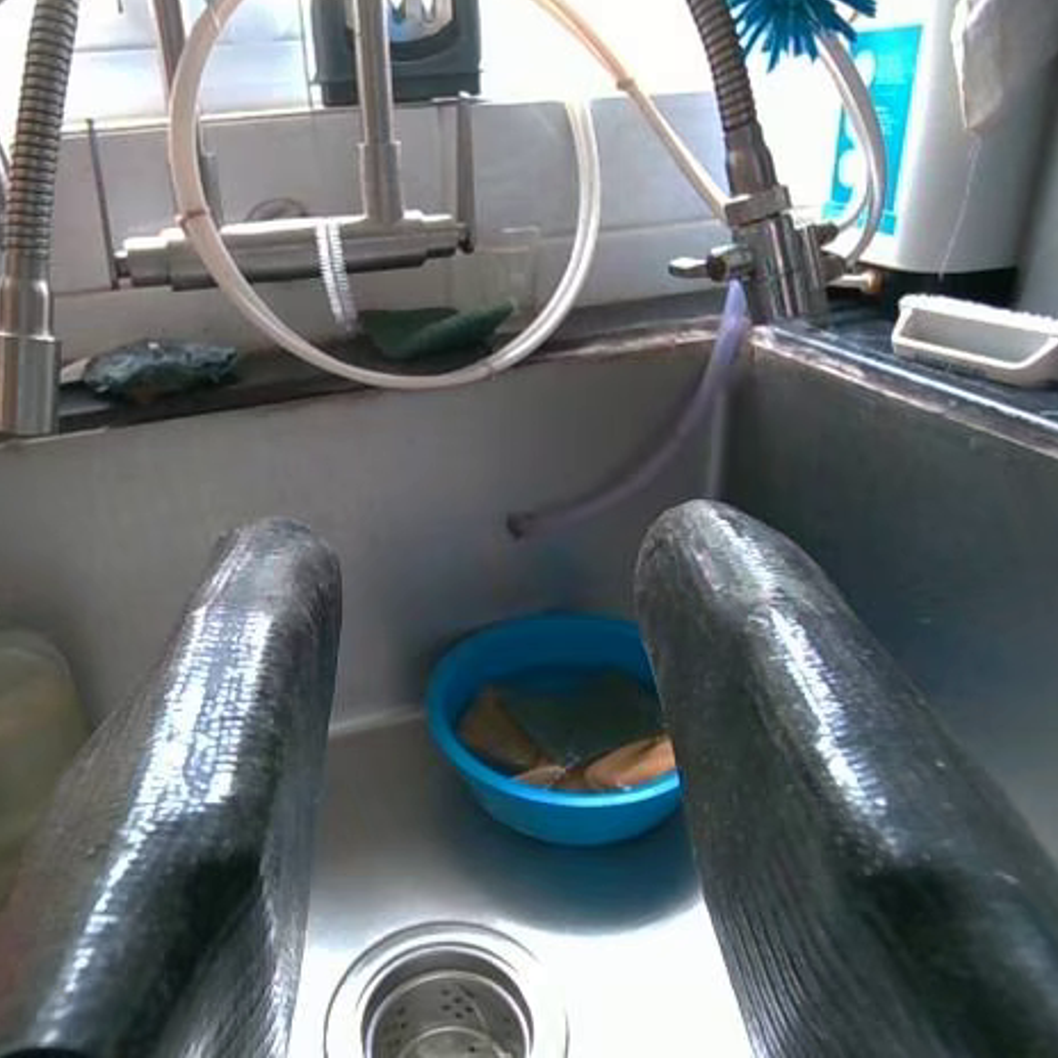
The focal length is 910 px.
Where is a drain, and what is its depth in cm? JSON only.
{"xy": [436, 990], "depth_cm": 40.5}
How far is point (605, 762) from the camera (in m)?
0.478
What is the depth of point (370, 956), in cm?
41.1
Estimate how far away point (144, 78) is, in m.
0.447
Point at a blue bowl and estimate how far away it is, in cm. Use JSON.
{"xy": [527, 646], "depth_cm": 54.1}
